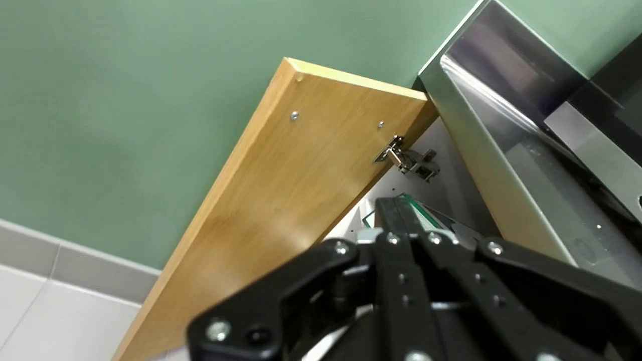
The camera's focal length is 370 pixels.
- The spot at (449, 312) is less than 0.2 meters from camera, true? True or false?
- true
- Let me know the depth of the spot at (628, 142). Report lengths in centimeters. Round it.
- 44 centimeters
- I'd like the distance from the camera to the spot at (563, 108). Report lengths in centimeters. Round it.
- 53 centimeters
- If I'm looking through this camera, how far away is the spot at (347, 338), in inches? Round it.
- 3 inches
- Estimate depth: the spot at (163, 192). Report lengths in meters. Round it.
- 0.69 meters
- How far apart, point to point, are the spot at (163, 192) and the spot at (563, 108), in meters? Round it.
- 0.68 meters
